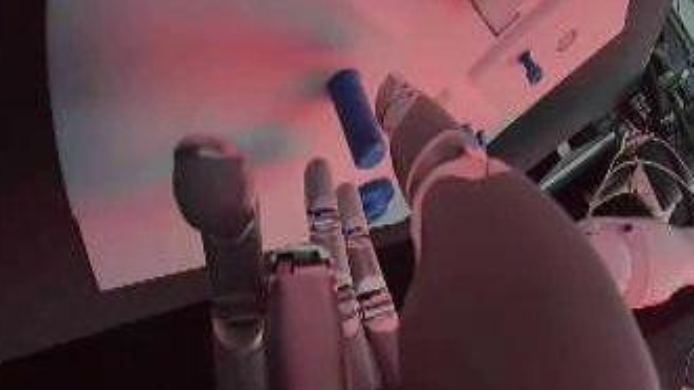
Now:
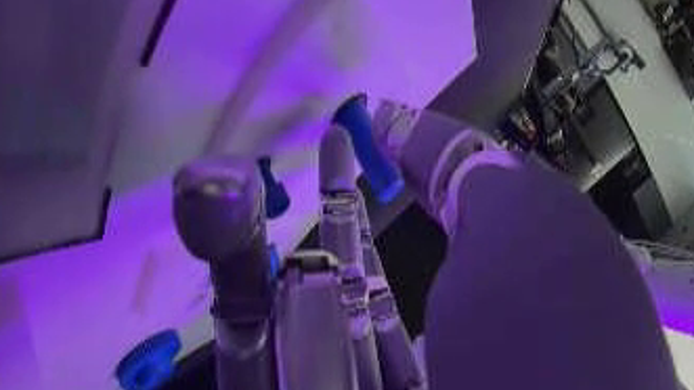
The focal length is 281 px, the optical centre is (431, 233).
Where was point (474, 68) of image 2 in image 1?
[618, 40]
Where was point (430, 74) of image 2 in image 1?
[598, 36]
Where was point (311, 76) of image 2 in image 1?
[562, 14]
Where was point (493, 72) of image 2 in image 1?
[625, 47]
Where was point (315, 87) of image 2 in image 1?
[560, 21]
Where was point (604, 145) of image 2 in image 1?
out of view
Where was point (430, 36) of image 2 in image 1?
[606, 10]
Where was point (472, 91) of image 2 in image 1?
[612, 60]
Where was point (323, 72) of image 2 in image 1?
[566, 14]
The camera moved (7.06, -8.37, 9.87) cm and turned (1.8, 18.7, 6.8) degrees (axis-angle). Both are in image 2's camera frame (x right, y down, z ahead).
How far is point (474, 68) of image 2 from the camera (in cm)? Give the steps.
Match in image 1: (618, 40)
Lens distortion: too large to triangulate
Estimated depth ≈ 23.9 cm
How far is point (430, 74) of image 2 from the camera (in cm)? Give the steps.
Match in image 1: (598, 36)
Lens distortion: too large to triangulate
Estimated depth ≈ 18.6 cm
